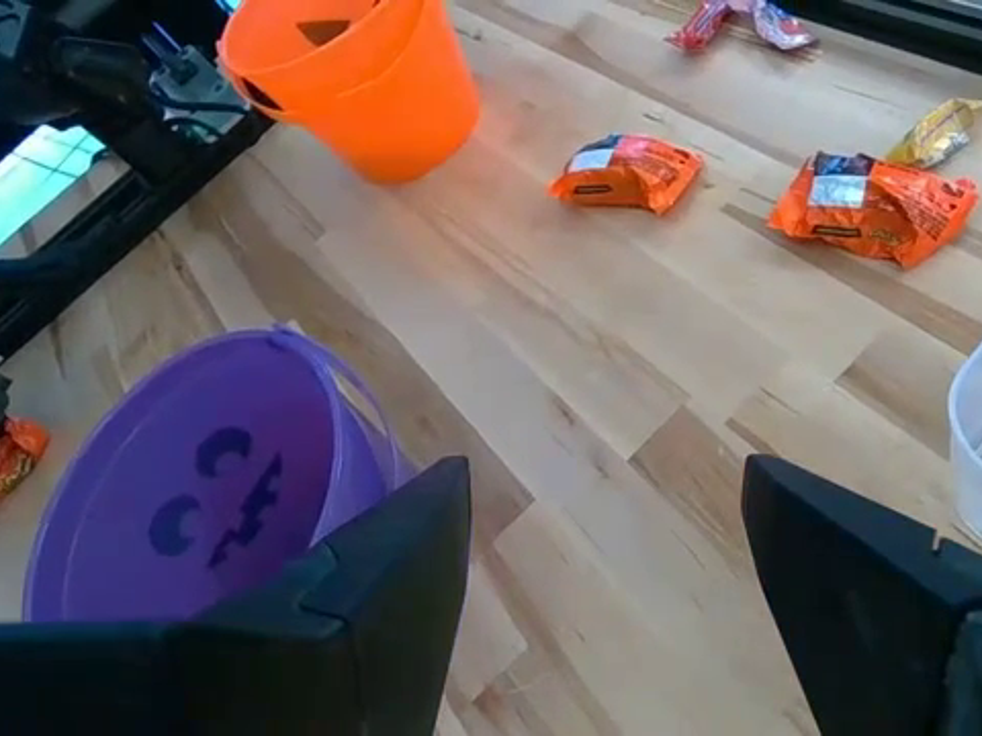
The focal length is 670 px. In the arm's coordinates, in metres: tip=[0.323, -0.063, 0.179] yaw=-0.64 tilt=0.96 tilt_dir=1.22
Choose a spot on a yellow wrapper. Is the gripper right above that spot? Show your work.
Yellow wrapper: pixel (938, 140)
Spot straight below the gripper: (769, 651)
Offset right in the image ≈ 0.117 m
Offset up in the image ≈ 0.225 m
Image right, in the arm's axes = (cos(yaw), sin(yaw)) = (cos(-0.64), sin(-0.64)) = (0.802, -0.597)
Image up, in the arm's axes = (-sin(yaw), cos(yaw)) = (0.597, 0.802)
Move = offset right * image right + offset up * image up = 0.117 * (0.802, -0.597) + 0.225 * (0.597, 0.802) = (0.228, 0.111) m
New position = tip + move = (0.323, -0.063) + (0.228, 0.111) = (0.551, 0.048) m
Length of the move = sqrt(0.228^2 + 0.111^2) = 0.254 m
Lined up (within 0.02 m)? 0.254 >= 0.02, so no
